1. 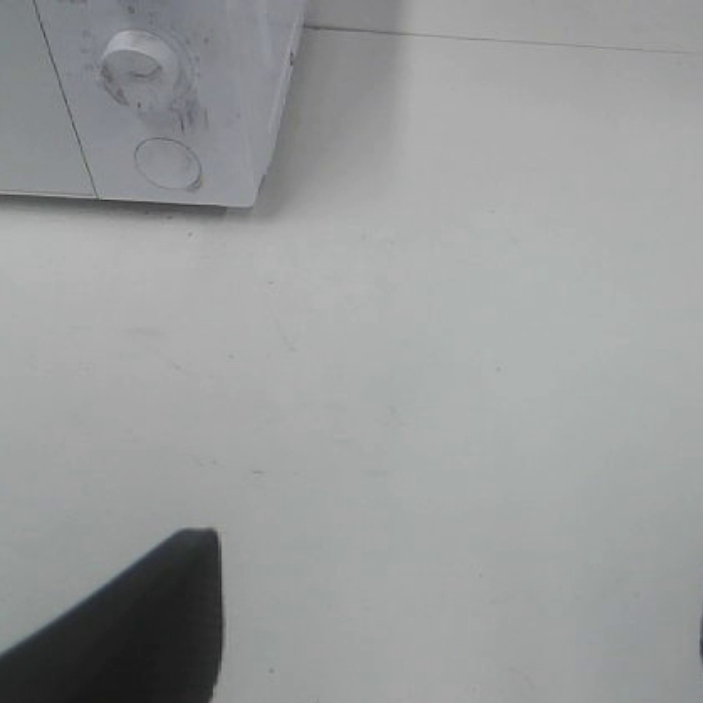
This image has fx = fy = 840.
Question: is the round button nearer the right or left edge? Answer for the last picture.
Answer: left

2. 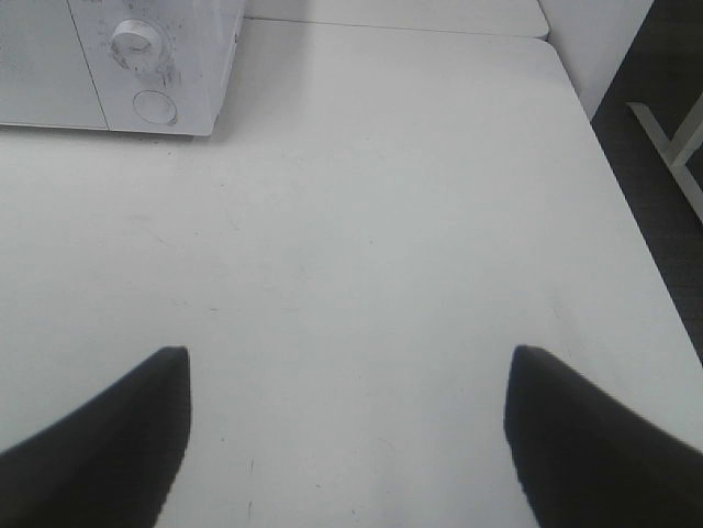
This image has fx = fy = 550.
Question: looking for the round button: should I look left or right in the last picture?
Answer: left

